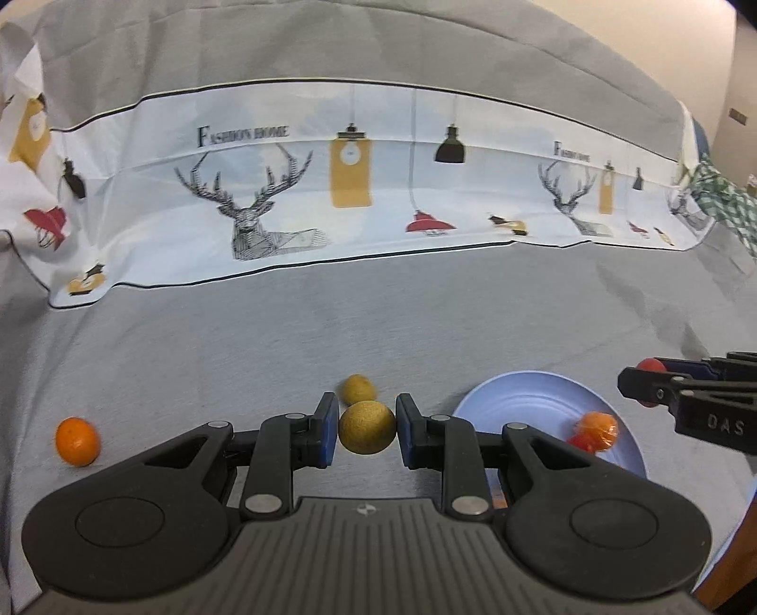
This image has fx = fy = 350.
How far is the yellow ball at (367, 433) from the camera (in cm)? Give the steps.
Actual size ≈ 2.2 cm
Opposite edges: (367, 400), (367, 454)
Apparent size = 454 - 400 = 54 px
Distance = focal length · actual size / apparent size = 350 · 2.2 / 54 = 14.3 cm
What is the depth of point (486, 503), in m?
0.060
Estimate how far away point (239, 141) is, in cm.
42.2
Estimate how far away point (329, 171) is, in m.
0.492
